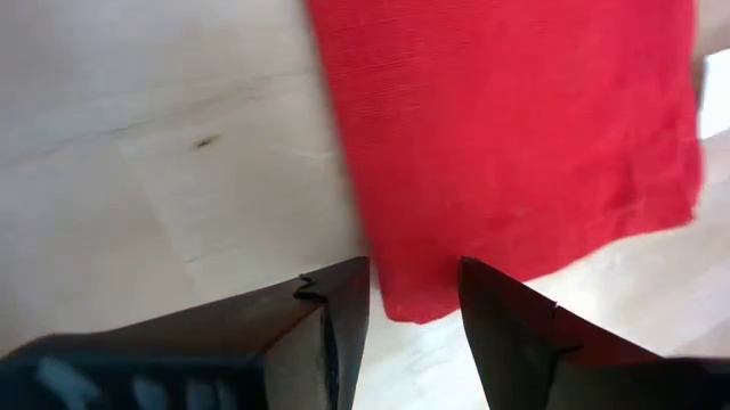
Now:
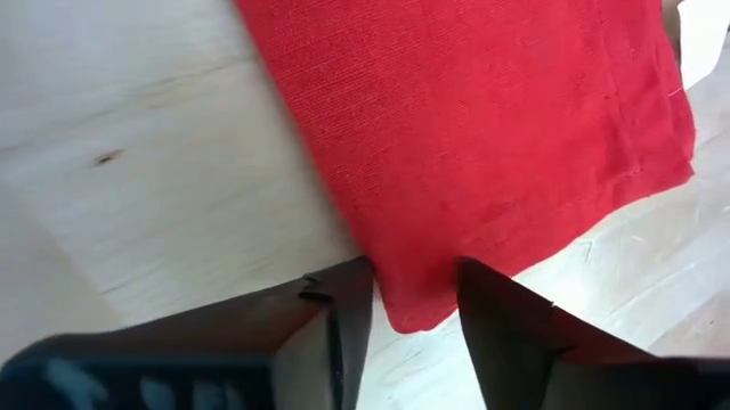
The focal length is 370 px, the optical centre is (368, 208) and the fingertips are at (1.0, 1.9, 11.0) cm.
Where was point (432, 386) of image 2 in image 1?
[453, 378]
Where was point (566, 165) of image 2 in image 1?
[577, 189]
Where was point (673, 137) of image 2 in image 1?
[682, 179]
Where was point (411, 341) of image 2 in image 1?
[438, 334]
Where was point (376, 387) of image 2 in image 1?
[405, 373]
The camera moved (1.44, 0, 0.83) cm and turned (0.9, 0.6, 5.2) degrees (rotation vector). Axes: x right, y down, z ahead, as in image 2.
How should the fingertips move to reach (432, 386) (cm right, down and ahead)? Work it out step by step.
Same point in image 1: (453, 378)
Lens distortion: small
Without the rotation = (453, 378) rotated by (-0.9, -0.6, -5.2) degrees = (465, 376)
Disparity in x = 465 - 432 = 33 px
Pixels from centre = 465 - 368 = 97 px
Depth = (focal length * move right - pixels from centre * move ahead) / disparity = (370 * 1.44 - 97 * 0.83) / 33 = (532.8 - 80.51) / 33 = 452.29 / 33 = 13.7 cm
Right of the camera = (x - centre x) * depth / focal length = (432 - 368) * 13.7 / 370 = 2.4 cm
Down from the camera = (y - centre y) * depth / focal length = (386 - 208) * 13.7 / 370 = 6.6 cm
From the fingertips = (right, down, depth) - fingertips = (2.4, 6.6, 13.7) - (1.0, 1.9, 11.0) = (1.4, 4.7, 2.7) cm
Between the fingers? no
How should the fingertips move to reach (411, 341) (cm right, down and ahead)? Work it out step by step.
Same point in image 1: (438, 334)
Lens distortion: small
Without the rotation = (438, 334) rotated by (-0.9, -0.6, -5.2) degrees = (446, 334)
Disparity in x = 446 - 411 = 35 px
Pixels from centre = 446 - 368 = 78 px
Depth = (focal length * move right - pixels from centre * move ahead) / disparity = (370 * 1.44 - 78 * 0.83) / 35 = (532.8 - 64.74) / 35 = 468.06 / 35 = 13.4 cm
Right of the camera = (x - centre x) * depth / focal length = (411 - 368) * 13.4 / 370 = 1.6 cm
Down from the camera = (y - centre y) * depth / focal length = (341 - 208) * 13.4 / 370 = 4.8 cm
From the fingertips = (right, down, depth) - fingertips = (1.6, 4.8, 13.4) - (1.0, 1.9, 11.0) = (0.6, 2.9, 2.4) cm
Between the fingers? no
